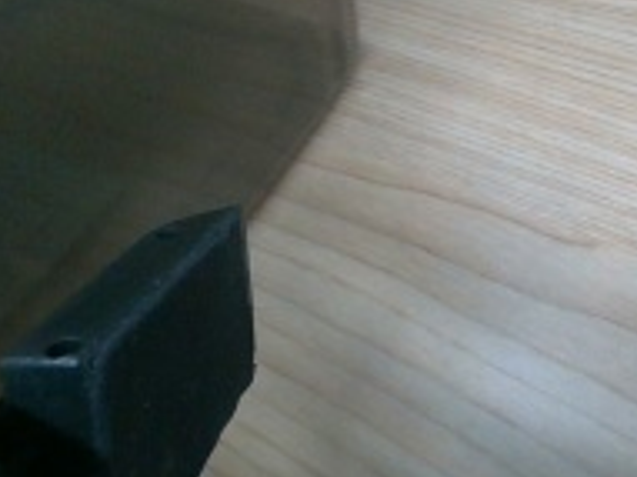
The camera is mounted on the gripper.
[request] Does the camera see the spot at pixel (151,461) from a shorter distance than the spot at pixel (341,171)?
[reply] Yes
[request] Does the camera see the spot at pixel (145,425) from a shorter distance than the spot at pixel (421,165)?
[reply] Yes
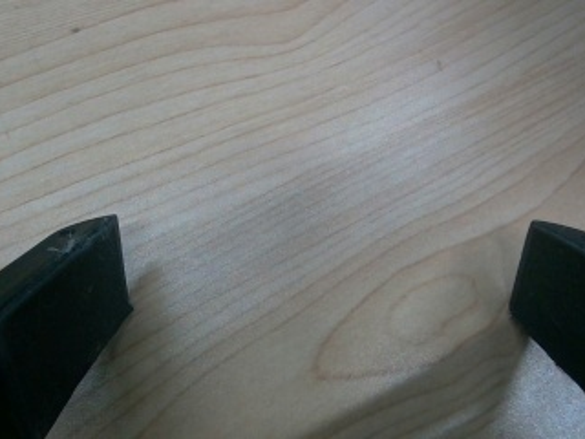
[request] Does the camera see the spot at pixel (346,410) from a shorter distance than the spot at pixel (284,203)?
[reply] Yes
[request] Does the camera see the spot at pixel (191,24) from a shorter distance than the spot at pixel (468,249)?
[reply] No
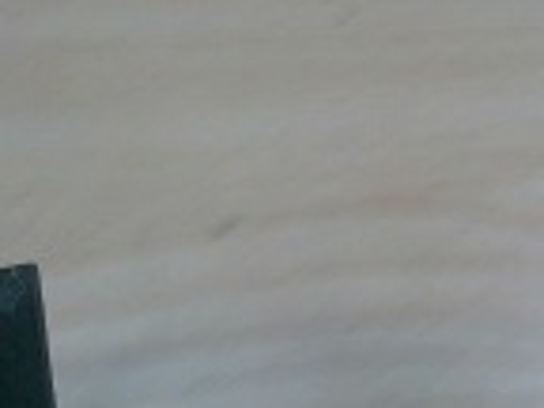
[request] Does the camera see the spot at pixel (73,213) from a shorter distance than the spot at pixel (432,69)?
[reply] Yes
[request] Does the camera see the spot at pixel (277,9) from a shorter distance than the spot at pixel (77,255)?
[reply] No
